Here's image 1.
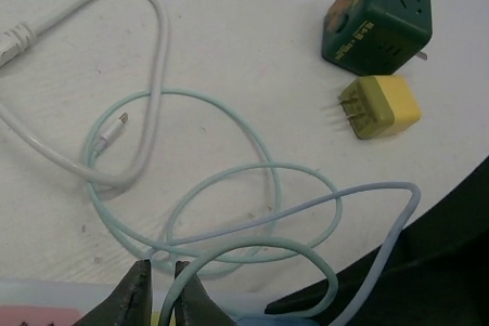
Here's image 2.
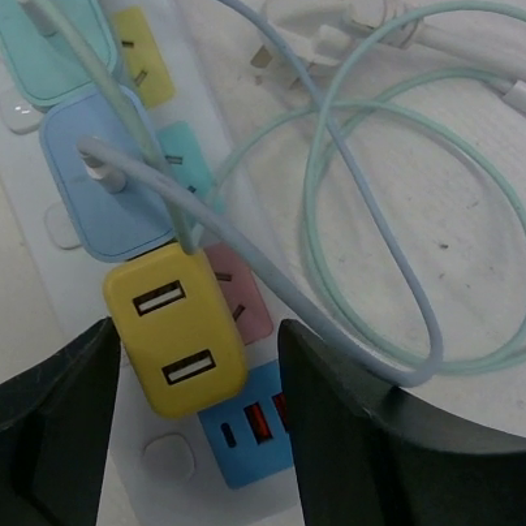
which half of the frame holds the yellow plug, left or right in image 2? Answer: left
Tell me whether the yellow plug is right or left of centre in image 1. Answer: right
